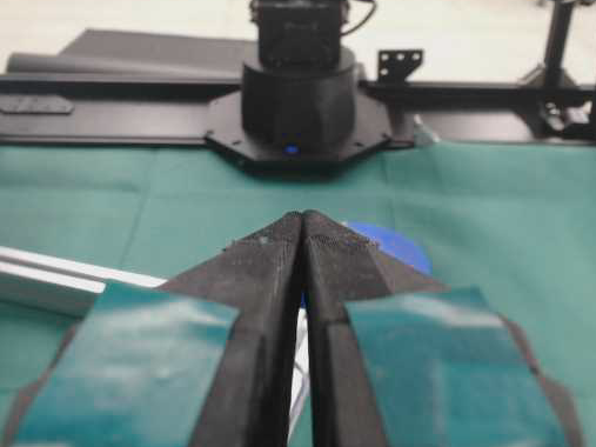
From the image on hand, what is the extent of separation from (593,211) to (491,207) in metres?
0.09

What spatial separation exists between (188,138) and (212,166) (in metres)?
0.05

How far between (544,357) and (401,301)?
455 mm

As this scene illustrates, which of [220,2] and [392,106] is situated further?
[220,2]

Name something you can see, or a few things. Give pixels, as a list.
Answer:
- gear [395, 247]

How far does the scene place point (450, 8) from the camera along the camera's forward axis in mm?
3326

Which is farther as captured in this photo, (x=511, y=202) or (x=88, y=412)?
(x=511, y=202)

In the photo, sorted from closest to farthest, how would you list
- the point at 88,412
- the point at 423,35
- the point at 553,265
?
the point at 88,412, the point at 553,265, the point at 423,35

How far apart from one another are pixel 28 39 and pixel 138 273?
8.451 feet

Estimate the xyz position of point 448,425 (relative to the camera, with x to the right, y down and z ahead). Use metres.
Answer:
(0.011, 0.014, 0.054)

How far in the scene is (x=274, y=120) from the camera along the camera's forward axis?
2.192ft

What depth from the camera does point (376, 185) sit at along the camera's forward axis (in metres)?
0.65

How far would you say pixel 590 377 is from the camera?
0.48 meters

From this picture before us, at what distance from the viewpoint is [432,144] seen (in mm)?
710

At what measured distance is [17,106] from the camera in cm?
75.6

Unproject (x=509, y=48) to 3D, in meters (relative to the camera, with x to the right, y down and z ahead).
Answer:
(0.847, -0.699, 2.984)

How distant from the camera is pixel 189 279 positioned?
0.270 feet

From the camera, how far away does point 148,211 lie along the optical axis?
610mm
